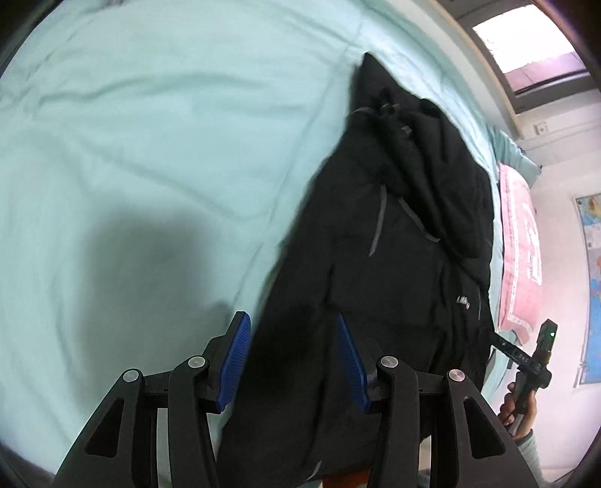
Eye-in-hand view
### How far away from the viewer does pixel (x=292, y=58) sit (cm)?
22.0 centimetres

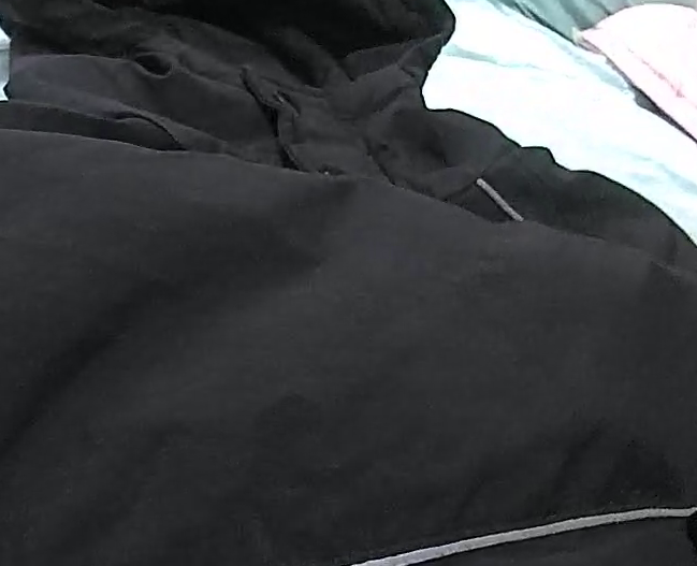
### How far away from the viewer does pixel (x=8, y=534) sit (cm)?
9.7 centimetres

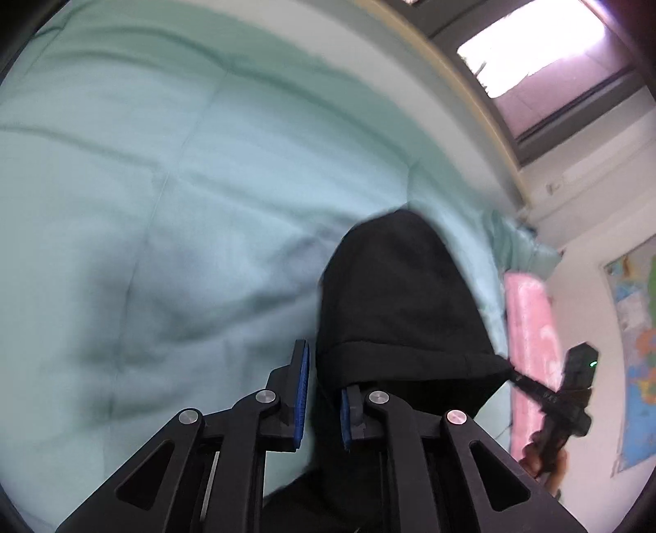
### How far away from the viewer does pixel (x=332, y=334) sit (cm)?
12.5 centimetres

